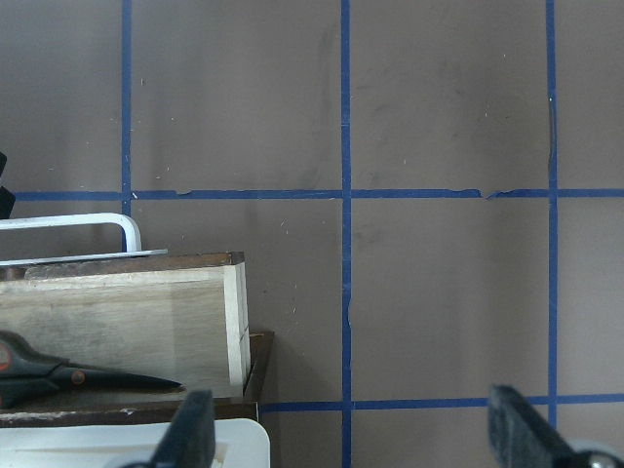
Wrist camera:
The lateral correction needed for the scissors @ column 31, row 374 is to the left.
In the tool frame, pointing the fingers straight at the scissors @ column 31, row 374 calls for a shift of 23.0 centimetres to the left and 6.8 centimetres down.
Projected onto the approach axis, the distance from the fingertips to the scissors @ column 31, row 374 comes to 17.6 centimetres.
